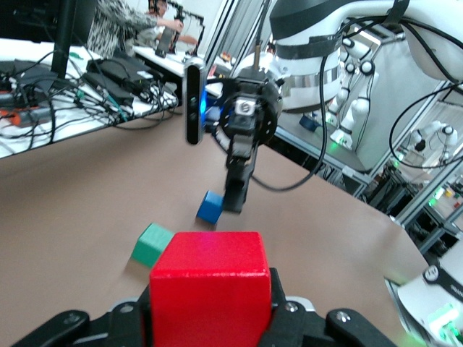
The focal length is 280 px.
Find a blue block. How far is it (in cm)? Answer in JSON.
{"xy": [210, 211], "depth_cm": 65.0}
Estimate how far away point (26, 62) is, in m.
0.890
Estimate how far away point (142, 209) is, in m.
0.601
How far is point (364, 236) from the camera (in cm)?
103.9
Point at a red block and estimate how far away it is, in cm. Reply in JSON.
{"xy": [211, 290], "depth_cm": 11.3}
